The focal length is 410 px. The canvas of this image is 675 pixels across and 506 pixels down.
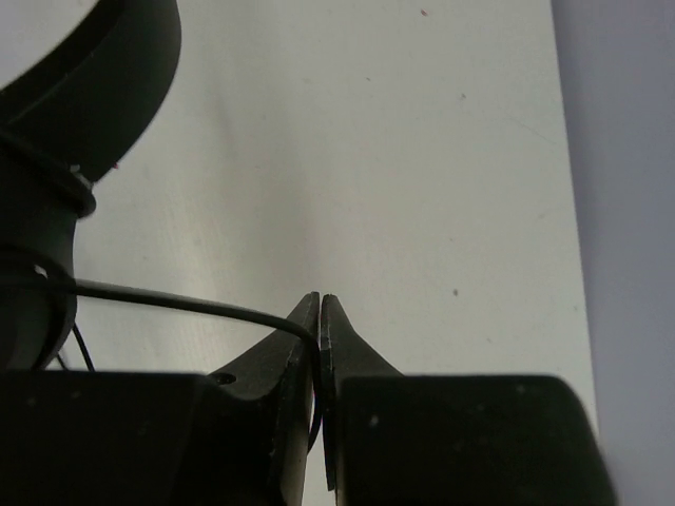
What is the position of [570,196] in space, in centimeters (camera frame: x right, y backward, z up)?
(28.8, -50.8, 7.8)

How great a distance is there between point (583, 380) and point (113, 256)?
1.798 feet

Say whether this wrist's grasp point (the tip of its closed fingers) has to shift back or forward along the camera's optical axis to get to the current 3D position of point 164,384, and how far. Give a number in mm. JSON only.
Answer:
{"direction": "back", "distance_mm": 116}

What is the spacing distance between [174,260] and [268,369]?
0.814ft

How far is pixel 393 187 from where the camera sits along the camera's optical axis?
391 mm

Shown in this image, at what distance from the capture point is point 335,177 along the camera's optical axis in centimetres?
36.4

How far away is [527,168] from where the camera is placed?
475 mm

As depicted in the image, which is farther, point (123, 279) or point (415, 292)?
point (415, 292)

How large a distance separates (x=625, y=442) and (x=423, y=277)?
38.4 cm

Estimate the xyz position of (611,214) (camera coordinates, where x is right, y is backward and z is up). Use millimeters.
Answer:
(334, -499, 55)

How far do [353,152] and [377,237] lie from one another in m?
0.08

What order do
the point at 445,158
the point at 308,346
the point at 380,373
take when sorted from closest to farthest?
the point at 380,373 → the point at 308,346 → the point at 445,158

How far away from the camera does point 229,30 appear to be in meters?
0.32

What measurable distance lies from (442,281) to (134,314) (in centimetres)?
28.1

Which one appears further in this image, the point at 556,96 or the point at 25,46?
the point at 556,96

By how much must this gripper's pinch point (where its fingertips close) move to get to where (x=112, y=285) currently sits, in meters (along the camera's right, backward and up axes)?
(-0.149, -0.132, -0.001)

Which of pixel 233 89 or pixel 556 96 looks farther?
pixel 556 96

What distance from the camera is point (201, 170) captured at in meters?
0.31

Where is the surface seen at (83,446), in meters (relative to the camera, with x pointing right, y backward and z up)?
(-0.019, -0.030, -0.014)

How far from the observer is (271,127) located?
33.8 centimetres

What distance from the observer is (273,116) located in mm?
339

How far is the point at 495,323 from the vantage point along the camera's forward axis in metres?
0.45

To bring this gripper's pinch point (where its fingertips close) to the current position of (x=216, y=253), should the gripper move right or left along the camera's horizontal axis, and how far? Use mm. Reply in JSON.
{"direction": "left", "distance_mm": 87}

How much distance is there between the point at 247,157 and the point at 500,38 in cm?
32.8

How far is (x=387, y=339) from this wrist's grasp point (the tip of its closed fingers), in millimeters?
251

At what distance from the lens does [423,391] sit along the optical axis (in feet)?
0.11

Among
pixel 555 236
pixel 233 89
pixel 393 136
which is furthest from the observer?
pixel 555 236
